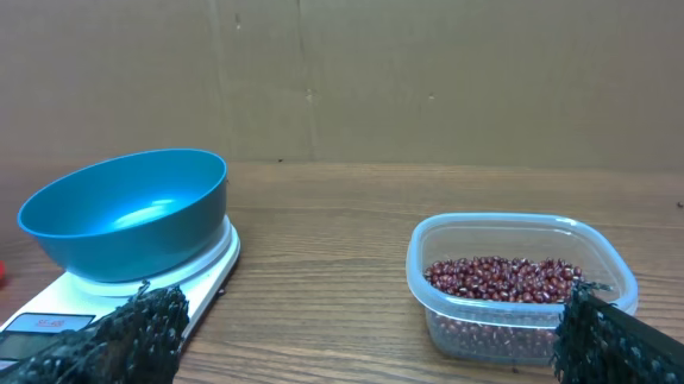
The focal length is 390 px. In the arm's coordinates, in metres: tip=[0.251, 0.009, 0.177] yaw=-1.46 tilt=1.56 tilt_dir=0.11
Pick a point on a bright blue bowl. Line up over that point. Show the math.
Bright blue bowl: pixel (125, 213)
Where the gripper would land: below the image
Error right in the image: about -0.275 m
Error up in the image: about 0.279 m
Image right, in the arm's axes = (cos(yaw), sin(yaw)) = (cos(-1.46), sin(-1.46)) = (0.111, -0.994)
Image up, in the arm's axes = (-sin(yaw), cos(yaw)) = (0.994, 0.111)
Move = error right * image right + error up * image up = -0.275 * (0.111, -0.994) + 0.279 * (0.994, 0.111) = (0.247, 0.304) m
Goal = tip + move = (0.251, 0.009) + (0.247, 0.304) = (0.498, 0.313) m
Length of the move = sqrt(0.247^2 + 0.304^2) = 0.392 m
Lined up already (within 0.02 m)? 0.392 >= 0.02, so no
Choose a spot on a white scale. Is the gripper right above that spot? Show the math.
White scale: pixel (205, 268)
Where the gripper would land: below the image
Error right in the image: about -0.164 m
Error up in the image: about 0.213 m
Image right, in the arm's axes = (cos(yaw), sin(yaw)) = (cos(-1.46), sin(-1.46)) = (0.111, -0.994)
Image up, in the arm's axes = (-sin(yaw), cos(yaw)) = (0.994, 0.111)
Move = error right * image right + error up * image up = -0.164 * (0.111, -0.994) + 0.213 * (0.994, 0.111) = (0.194, 0.187) m
Goal = tip + move = (0.251, 0.009) + (0.194, 0.187) = (0.445, 0.196) m
Length of the move = sqrt(0.194^2 + 0.187^2) = 0.269 m
Lined up (within 0.02 m)? 0.269 >= 0.02, so no
